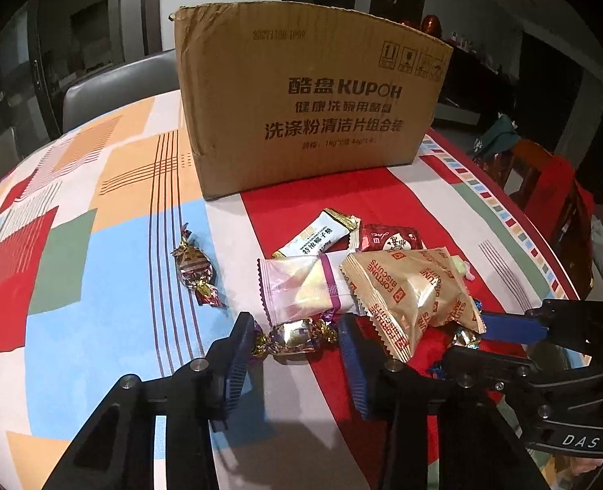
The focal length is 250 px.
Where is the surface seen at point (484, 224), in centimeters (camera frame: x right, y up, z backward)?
(19.5, 2.4, -21.0)

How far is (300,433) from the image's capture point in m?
0.095

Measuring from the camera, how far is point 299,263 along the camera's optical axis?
0.477 ft

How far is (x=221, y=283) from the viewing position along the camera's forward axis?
14.5 cm

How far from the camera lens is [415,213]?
8.04 inches

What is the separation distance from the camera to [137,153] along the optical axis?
245 millimetres

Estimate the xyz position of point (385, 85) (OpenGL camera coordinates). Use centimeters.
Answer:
(6.8, 12.9, -16.2)

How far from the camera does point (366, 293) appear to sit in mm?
125

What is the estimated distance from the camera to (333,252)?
0.161 m

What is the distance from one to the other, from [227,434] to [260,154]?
0.181m

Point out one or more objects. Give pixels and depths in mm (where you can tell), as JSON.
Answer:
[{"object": "colourful patchwork cloth", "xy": [77, 223]}, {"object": "dark twist candy", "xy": [196, 264], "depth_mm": 135}, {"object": "clear pink-edged packet", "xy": [299, 292]}, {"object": "gold twist candy", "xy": [294, 337], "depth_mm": 114}, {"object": "wooden chair", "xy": [521, 153]}, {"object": "red packet", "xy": [391, 238], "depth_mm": 156}]

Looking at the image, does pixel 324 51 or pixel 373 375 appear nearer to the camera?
pixel 373 375

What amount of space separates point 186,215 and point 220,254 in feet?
0.166

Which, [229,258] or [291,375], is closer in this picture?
[291,375]

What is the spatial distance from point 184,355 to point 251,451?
0.062 metres

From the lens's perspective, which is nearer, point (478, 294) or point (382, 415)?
point (382, 415)

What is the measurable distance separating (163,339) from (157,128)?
0.317m

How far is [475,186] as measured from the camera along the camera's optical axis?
259 millimetres
